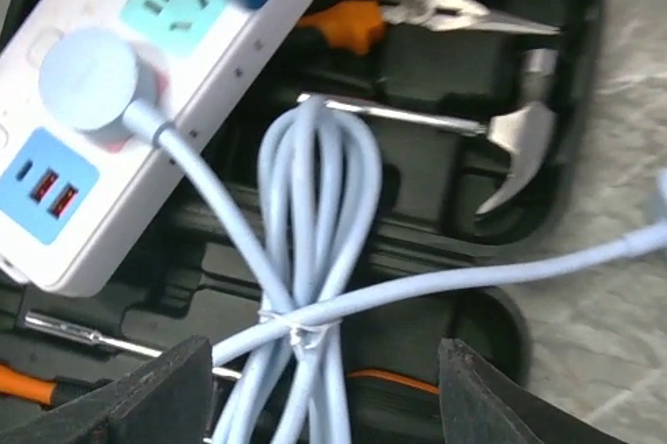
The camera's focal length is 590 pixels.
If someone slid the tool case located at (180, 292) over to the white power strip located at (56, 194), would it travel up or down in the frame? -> up
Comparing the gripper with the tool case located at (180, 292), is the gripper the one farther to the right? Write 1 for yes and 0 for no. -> 1
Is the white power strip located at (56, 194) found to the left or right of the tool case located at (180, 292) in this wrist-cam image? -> left
